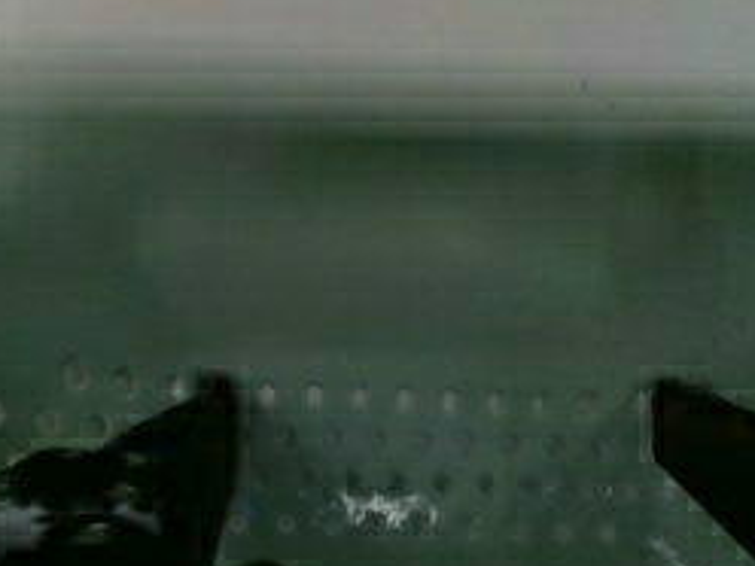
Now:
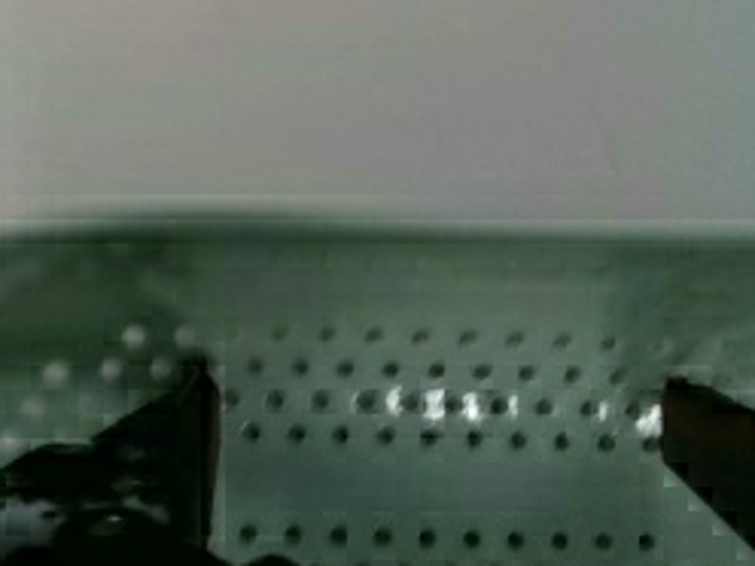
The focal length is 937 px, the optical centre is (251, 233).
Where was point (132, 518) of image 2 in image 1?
on the gripper
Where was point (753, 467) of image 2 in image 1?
on the gripper
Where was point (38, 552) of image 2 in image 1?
on the gripper
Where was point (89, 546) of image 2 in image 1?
on the gripper
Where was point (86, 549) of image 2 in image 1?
on the gripper
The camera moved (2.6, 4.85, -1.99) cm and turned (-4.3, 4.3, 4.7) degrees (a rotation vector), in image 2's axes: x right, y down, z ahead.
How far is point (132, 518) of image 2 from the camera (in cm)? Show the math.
Match in image 1: it moves with the camera, so can't triangulate
Depth: about 10.1 cm
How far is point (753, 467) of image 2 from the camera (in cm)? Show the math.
Match in image 1: it moves with the camera, so can't triangulate
Depth: about 14.1 cm
